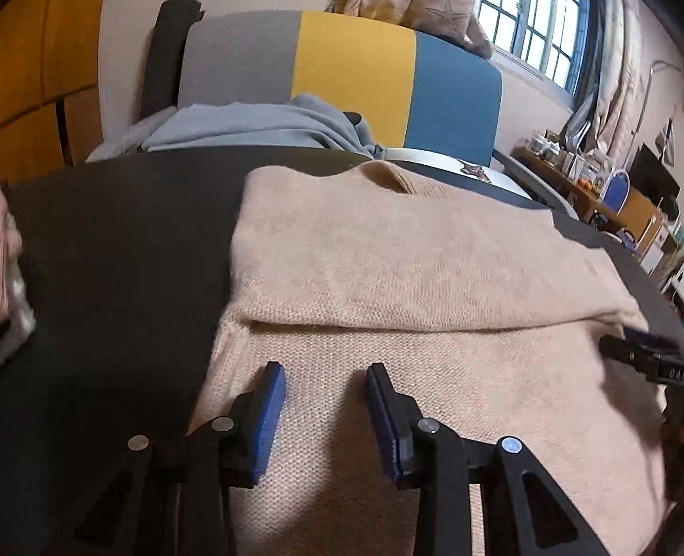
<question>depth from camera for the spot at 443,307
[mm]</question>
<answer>154 mm</answer>
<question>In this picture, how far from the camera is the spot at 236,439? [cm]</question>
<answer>7.0 cm</answer>
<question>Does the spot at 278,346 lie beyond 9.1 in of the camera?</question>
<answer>no</answer>
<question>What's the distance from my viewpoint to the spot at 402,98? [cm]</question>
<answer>79.7 cm</answer>
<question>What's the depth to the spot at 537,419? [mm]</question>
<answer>119 mm</answer>
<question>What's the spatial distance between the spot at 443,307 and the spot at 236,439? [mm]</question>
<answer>125 mm</answer>
